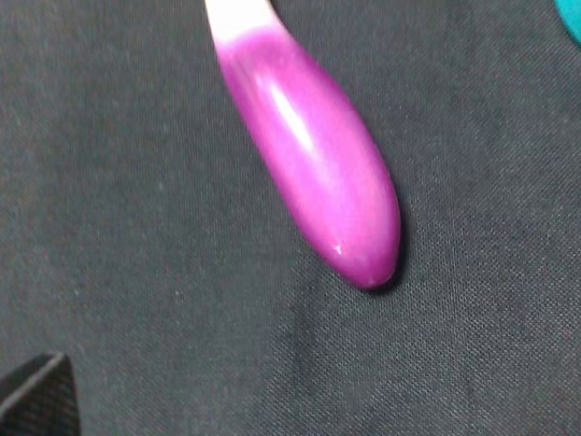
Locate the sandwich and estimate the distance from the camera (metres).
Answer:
Not in frame.
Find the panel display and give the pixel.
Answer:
Panel display not found.
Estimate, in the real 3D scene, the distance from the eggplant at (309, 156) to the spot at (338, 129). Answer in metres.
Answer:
0.018
